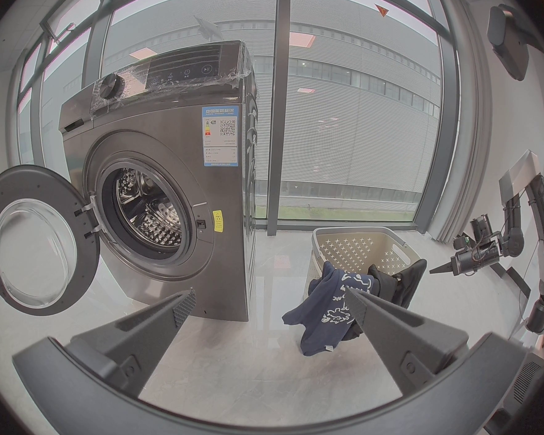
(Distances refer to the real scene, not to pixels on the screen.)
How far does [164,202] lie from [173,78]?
1.893ft

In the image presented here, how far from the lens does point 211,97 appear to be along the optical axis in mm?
223

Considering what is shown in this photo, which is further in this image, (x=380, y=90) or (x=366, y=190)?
(x=366, y=190)

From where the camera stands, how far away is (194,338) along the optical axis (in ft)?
1.60

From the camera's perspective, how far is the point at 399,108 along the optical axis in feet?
2.77

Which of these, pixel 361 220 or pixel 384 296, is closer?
pixel 384 296

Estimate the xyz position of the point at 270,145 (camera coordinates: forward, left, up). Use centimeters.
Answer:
(86.5, 0.8, 41.3)

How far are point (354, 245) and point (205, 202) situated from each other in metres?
0.60

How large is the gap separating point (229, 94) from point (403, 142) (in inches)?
54.73

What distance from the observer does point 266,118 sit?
0.85 meters

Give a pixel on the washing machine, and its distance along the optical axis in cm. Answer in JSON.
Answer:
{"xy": [218, 222], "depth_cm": 34.1}

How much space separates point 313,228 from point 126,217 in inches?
44.12

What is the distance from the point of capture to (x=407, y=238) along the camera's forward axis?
117.7 centimetres

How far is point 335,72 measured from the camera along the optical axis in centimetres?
74.6

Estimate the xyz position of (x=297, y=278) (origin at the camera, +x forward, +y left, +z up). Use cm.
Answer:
(80.8, -13.5, -31.6)

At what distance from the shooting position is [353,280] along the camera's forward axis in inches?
14.03

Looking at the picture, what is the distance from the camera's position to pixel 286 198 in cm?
117.9

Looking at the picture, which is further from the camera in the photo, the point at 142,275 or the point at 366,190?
the point at 366,190
